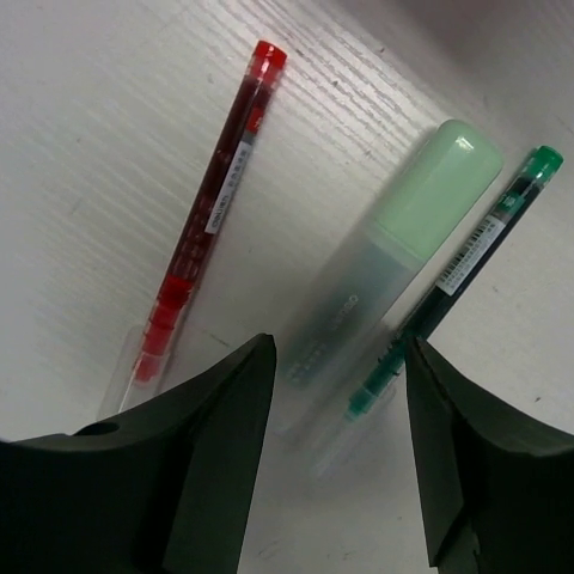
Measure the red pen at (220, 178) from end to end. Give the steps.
Physical span ≈ 11.7 cm
Endpoints: (140, 384), (273, 46)
Span in the image = √((273 - 140)² + (384 - 46)²) = 363 px
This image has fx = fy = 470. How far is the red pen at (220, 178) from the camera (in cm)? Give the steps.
Distance from the camera = focal length × physical span / span in the image = 470 × 11.7 / 363 = 15.1 cm
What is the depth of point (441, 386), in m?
0.100
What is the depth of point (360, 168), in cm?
15.2
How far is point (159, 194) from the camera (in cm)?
14.6
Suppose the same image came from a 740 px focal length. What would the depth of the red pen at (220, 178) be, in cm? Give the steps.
Distance from the camera = focal length × physical span / span in the image = 740 × 11.7 / 363 = 23.9 cm
